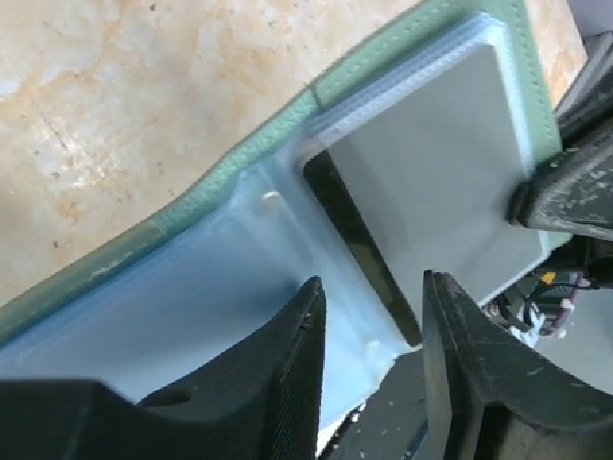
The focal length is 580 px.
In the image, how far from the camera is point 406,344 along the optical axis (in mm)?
175

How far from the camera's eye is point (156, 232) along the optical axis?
0.406 feet

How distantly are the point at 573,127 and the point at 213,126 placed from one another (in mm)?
208

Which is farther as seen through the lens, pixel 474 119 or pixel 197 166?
pixel 197 166

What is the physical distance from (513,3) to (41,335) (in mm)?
124

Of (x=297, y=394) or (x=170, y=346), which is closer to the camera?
(x=297, y=394)

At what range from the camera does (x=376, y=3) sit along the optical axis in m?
0.406

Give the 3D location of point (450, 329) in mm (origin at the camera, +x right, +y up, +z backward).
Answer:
(28, -19, -109)

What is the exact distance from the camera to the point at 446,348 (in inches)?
4.08

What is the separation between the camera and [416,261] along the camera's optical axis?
160 mm

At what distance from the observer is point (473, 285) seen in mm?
176

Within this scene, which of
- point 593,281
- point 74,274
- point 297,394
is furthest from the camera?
point 593,281

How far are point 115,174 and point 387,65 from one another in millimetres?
201

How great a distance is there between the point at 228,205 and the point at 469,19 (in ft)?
0.226

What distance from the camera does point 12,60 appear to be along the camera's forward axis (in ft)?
0.886

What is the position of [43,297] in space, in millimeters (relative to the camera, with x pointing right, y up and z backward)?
(-50, -13, -120)

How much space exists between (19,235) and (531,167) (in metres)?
0.219

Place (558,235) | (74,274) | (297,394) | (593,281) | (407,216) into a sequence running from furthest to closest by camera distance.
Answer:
(593,281)
(558,235)
(407,216)
(74,274)
(297,394)

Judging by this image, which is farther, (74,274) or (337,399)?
(337,399)

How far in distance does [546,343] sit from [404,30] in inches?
18.53

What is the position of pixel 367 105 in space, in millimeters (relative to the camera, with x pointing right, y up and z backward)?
(14, 27, -126)

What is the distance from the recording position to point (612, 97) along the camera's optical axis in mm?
170

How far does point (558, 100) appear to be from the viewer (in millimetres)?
560
